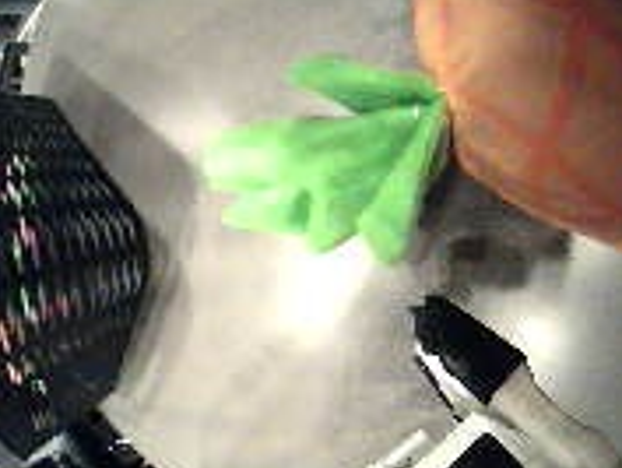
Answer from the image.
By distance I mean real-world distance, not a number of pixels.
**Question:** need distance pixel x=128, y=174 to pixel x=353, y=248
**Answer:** 16.6 centimetres

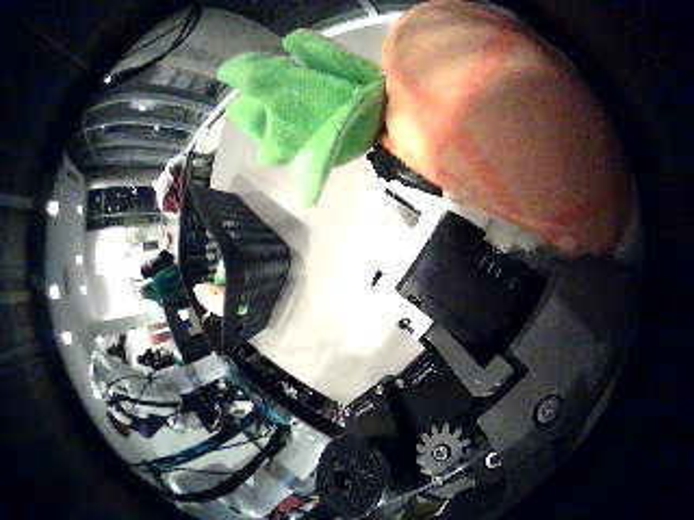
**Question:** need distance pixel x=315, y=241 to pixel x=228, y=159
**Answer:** 47.3 centimetres

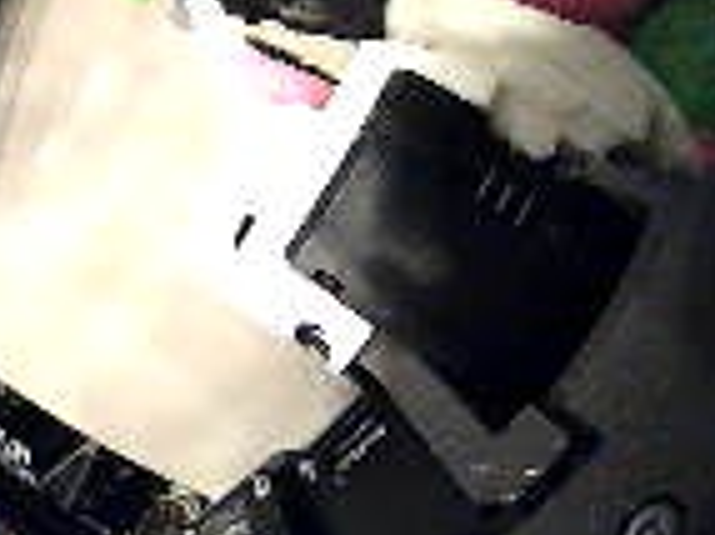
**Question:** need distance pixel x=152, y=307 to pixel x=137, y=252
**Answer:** 2.8 centimetres

